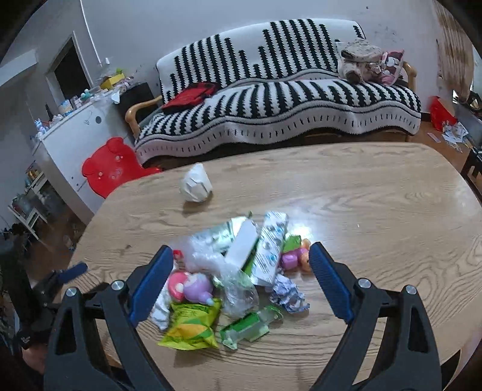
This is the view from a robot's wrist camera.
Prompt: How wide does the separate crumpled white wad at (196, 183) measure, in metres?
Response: roughly 0.06 m

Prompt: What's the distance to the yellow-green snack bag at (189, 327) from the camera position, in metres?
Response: roughly 0.17 m

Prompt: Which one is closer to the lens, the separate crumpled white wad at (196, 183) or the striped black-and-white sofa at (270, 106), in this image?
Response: the separate crumpled white wad

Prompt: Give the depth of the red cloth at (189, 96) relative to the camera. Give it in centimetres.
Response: roughly 97 cm

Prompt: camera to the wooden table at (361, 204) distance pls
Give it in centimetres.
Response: roughly 28 cm

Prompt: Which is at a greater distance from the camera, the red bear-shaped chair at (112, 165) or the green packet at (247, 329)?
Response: the red bear-shaped chair

